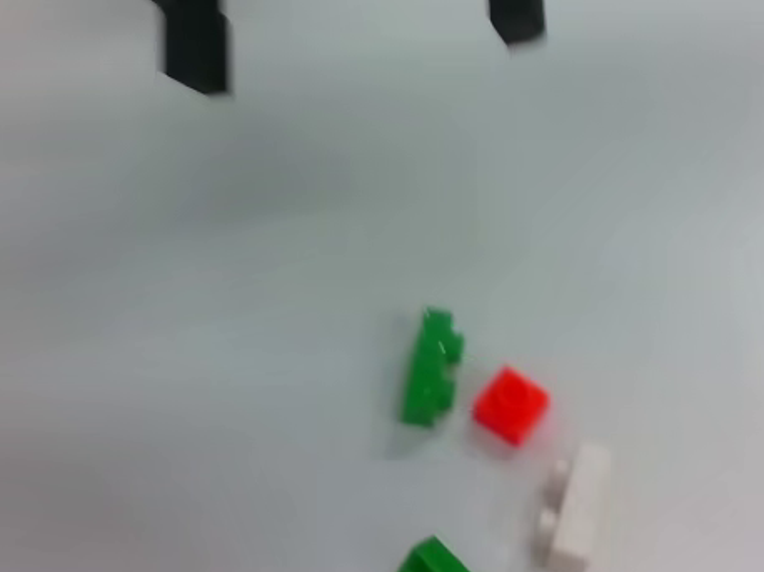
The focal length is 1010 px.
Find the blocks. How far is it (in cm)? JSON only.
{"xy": [429, 366], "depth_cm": 28.4}
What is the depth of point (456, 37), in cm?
38.4
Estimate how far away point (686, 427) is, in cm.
28.2
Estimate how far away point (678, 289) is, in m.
0.31
